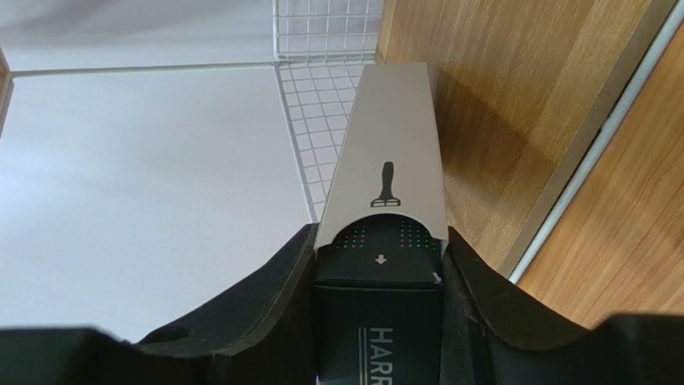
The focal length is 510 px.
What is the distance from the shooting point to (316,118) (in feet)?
1.029

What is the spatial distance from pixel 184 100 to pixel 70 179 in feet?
0.370

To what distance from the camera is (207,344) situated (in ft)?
0.236

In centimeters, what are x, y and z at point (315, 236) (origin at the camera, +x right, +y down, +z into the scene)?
(-0.7, 1.2, 13.9)

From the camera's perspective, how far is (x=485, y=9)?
21.9cm

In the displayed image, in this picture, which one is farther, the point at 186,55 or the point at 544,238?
the point at 186,55

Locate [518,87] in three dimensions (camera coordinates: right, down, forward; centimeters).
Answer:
(7.2, -4.2, 19.9)

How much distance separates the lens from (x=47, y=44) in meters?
0.323

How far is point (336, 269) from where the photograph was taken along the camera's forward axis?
0.389 feet

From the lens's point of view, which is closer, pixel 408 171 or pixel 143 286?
pixel 408 171

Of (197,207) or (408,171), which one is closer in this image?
(408,171)

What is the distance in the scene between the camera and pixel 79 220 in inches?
16.84

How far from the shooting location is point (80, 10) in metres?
0.315

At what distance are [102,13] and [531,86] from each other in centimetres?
26.6

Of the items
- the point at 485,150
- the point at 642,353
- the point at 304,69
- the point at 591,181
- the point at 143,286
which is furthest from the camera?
the point at 143,286

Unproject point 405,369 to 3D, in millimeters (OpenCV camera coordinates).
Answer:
(15, 42, 118)

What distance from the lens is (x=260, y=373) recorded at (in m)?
0.076

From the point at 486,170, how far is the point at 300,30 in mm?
179

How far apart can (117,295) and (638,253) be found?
1.541ft

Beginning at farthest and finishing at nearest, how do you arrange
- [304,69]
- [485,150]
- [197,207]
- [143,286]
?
[143,286] → [197,207] → [304,69] → [485,150]

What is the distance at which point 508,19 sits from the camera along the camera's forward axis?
0.201 m

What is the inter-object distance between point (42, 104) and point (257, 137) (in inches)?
5.78

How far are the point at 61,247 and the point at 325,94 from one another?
0.909ft
